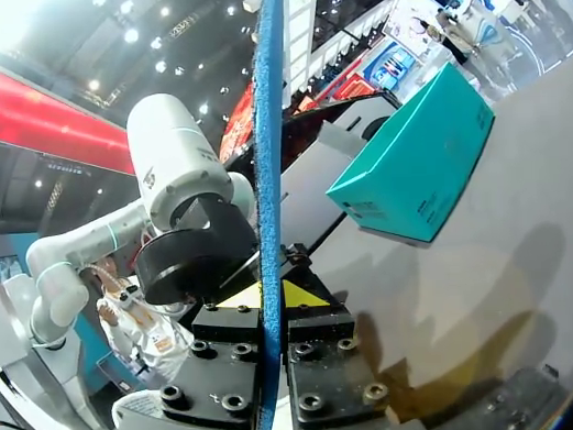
Is it the spot at 206,360 or the spot at 77,142 that's closer to the camera?
=> the spot at 206,360
What's the camera's distance to the spot at 309,288?
=> about 0.16 metres
please estimate depth for the spot at 295,163
=> about 2.54 metres
How far back from the lens is the spot at 386,68?
=> about 5.77 metres
Is the spot at 198,334 more in the foreground than the spot at 302,150? Yes or no?
=> yes
